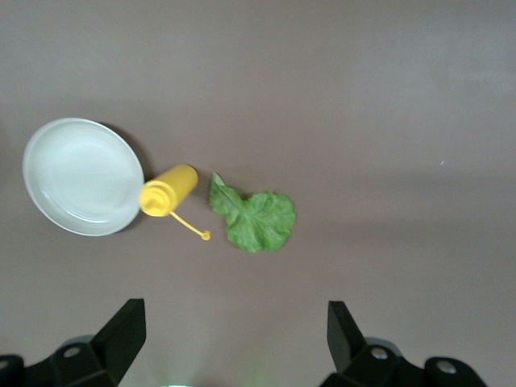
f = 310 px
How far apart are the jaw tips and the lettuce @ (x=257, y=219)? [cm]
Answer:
36.5 cm.
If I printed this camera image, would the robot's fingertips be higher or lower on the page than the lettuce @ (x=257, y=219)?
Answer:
Lower.
